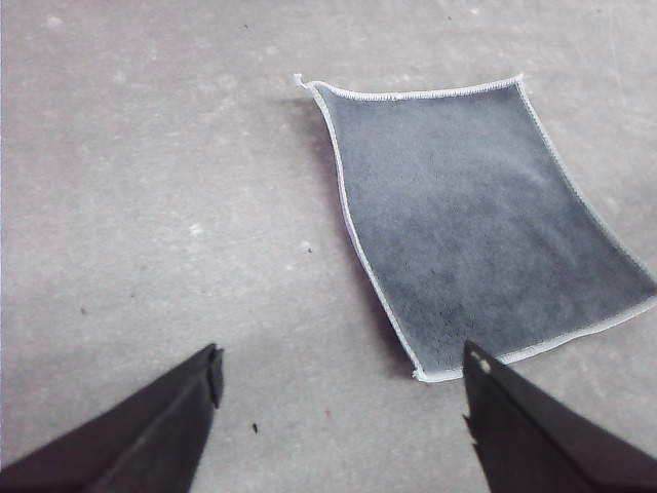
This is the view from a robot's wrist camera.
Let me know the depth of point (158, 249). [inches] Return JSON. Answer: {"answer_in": 12.4}
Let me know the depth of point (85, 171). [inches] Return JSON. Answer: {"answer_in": 13.1}
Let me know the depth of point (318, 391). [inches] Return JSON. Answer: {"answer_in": 11.4}
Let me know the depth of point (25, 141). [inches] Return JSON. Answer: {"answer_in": 13.2}
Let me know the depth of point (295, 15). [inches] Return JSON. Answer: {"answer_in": 18.4}
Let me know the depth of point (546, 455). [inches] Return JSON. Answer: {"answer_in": 3.3}
